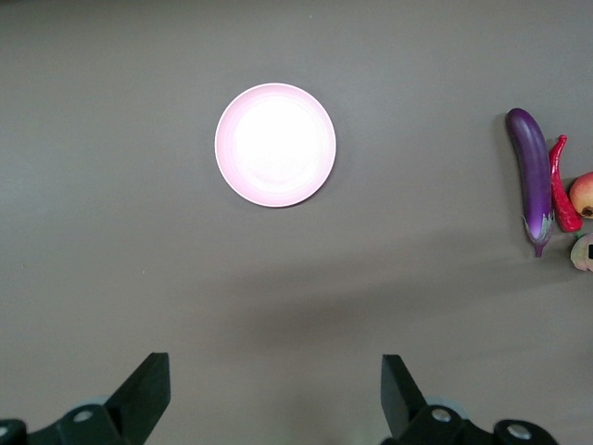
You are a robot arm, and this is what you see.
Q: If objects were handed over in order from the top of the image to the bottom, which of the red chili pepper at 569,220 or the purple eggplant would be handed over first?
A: The purple eggplant
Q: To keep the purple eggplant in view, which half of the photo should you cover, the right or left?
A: Left
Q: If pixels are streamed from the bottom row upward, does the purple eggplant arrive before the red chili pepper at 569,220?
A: No
